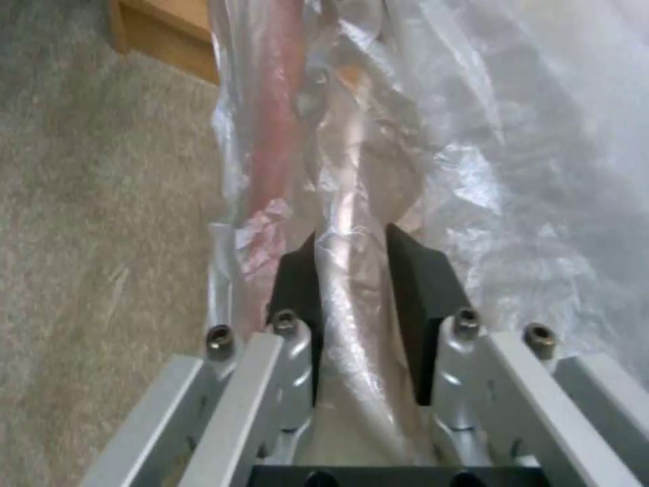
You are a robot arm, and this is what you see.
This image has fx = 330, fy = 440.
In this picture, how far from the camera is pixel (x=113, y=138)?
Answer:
51 cm
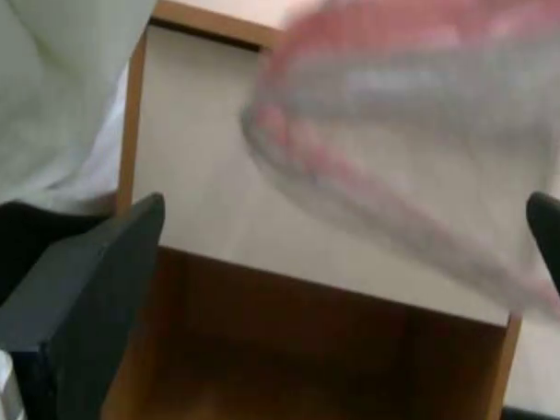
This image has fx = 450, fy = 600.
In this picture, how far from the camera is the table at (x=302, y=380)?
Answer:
72 cm
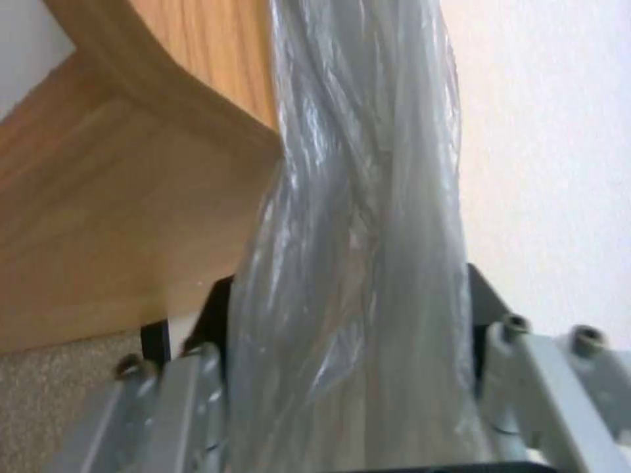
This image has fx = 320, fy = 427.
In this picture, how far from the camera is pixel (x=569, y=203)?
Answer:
29 cm
